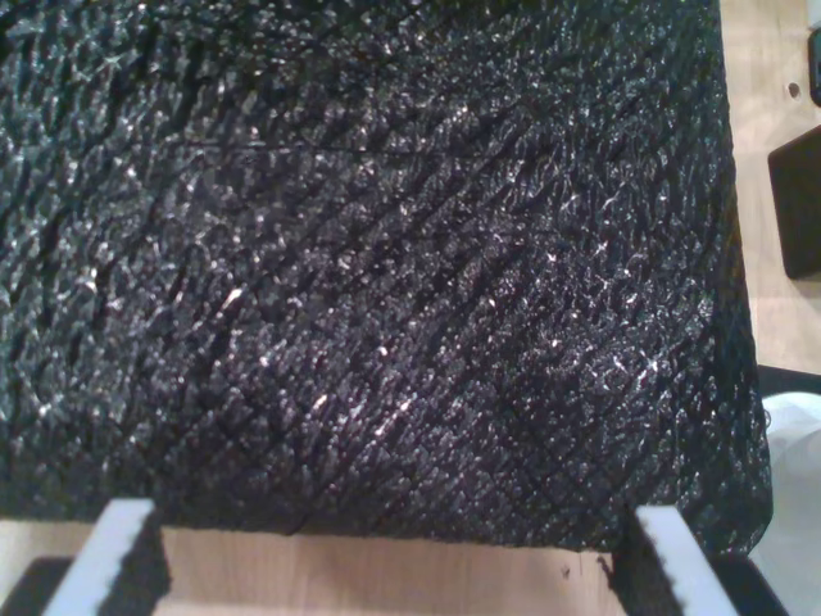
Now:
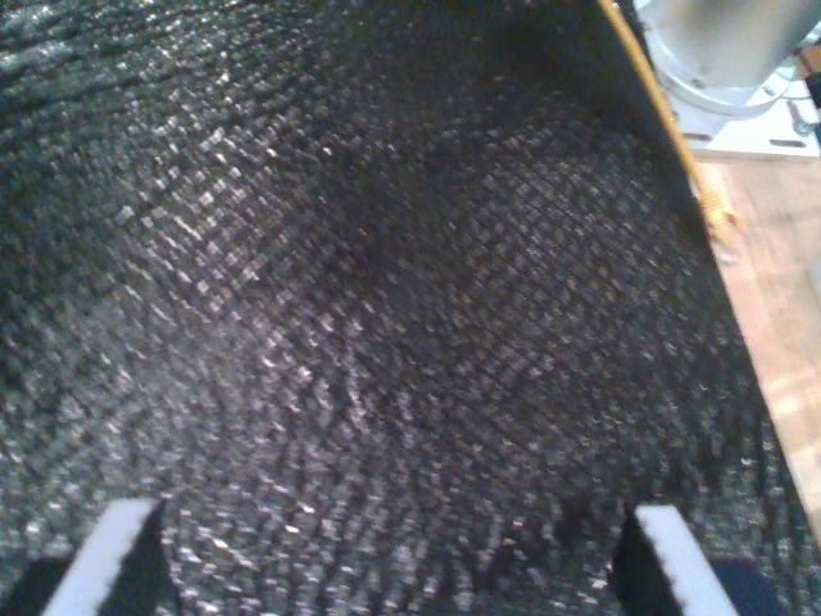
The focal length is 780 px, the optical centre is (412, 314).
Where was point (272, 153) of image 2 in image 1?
out of view
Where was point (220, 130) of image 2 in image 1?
out of view
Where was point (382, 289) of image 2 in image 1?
out of view
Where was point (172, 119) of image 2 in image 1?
out of view
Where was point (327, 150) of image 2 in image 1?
out of view
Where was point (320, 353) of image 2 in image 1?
out of view
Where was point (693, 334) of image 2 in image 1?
out of view
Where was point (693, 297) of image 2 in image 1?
out of view
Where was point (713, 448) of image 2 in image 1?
out of view
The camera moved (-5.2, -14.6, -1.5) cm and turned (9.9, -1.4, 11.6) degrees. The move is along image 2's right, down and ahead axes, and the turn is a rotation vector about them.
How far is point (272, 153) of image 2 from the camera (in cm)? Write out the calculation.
In image 1: out of view, so can't triangulate
Depth ≈ 34.3 cm
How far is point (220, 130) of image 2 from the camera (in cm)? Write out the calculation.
In image 1: out of view, so can't triangulate
Depth ≈ 34.3 cm
